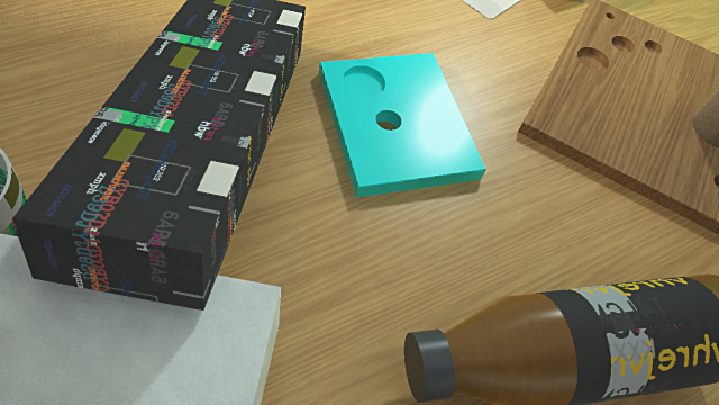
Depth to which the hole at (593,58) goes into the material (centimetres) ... 0.5
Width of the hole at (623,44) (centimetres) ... 1.8
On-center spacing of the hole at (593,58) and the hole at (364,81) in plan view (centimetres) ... 17.3
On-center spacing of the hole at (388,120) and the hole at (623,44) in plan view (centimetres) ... 20.5
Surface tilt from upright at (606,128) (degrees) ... 90
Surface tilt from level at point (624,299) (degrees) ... 25
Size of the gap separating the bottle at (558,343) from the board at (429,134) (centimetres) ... 8.6
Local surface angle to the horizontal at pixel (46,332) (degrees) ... 0
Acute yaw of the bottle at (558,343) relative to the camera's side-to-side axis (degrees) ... 10
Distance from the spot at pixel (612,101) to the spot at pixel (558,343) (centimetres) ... 21.5
